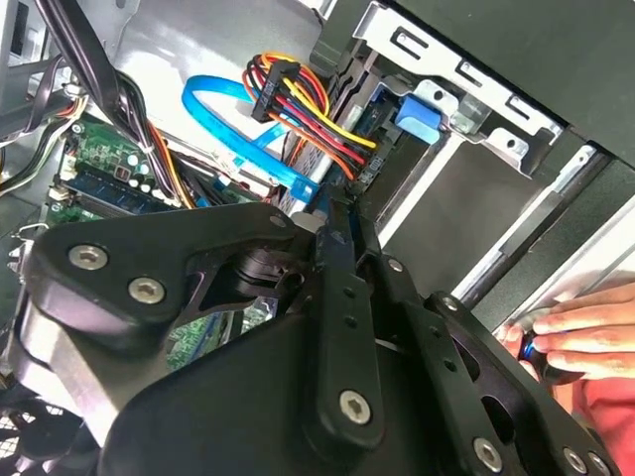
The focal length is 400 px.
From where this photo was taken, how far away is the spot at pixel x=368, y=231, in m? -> That's 0.140 m.
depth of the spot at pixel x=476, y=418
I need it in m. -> Depth: 0.071 m.
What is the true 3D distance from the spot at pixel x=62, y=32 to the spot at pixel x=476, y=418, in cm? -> Somewhere around 19.3 cm.
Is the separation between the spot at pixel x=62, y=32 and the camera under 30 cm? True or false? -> true
